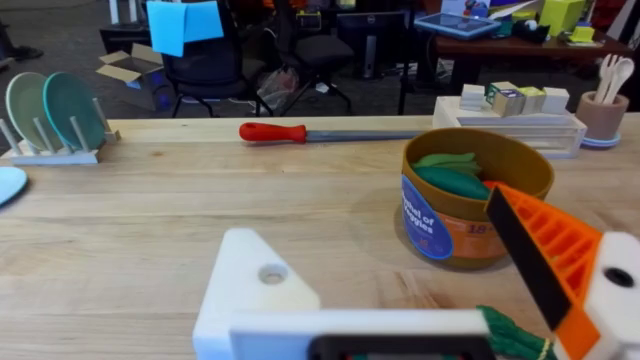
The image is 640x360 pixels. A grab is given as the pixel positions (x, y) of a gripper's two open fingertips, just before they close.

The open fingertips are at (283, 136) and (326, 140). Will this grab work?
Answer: No

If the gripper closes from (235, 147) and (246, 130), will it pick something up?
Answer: No

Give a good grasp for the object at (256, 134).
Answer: [[299, 149], [309, 128]]

